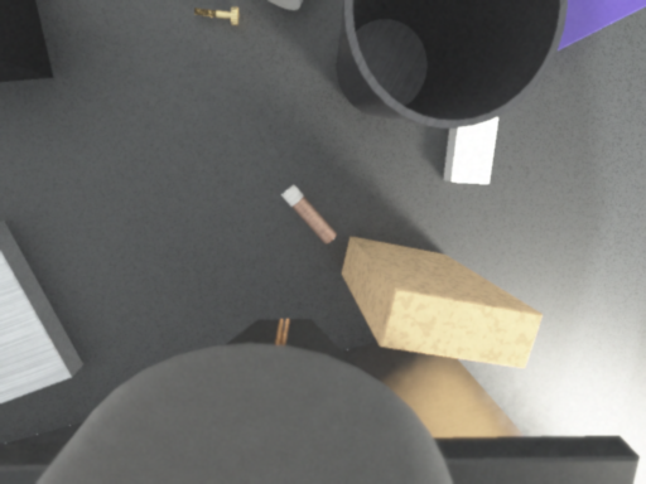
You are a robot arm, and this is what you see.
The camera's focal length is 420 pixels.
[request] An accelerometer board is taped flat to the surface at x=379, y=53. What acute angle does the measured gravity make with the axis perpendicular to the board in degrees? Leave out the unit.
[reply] 0
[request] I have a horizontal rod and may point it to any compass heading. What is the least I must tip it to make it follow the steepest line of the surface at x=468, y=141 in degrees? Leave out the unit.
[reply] 0
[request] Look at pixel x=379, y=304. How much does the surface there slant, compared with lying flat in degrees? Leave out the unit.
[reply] 90
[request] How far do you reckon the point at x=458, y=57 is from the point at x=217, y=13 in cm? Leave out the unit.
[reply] 13.9
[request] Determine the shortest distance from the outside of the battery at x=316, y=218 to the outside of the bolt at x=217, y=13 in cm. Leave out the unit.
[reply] 9.8
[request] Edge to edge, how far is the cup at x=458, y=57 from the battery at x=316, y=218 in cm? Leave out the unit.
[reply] 6.2
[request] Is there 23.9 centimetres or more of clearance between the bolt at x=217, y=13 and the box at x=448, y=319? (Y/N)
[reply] N.
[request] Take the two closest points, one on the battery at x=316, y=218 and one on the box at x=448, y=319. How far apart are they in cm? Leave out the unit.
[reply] 1.0
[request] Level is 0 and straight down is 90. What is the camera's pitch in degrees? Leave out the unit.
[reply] 76
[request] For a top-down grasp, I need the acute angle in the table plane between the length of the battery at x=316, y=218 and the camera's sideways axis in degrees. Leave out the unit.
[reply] 49
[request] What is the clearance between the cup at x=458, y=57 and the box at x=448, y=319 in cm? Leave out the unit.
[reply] 6.7
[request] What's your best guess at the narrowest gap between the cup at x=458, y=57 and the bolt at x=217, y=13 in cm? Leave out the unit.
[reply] 6.1
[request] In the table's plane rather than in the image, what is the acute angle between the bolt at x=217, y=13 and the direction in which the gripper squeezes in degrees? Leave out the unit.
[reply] 5
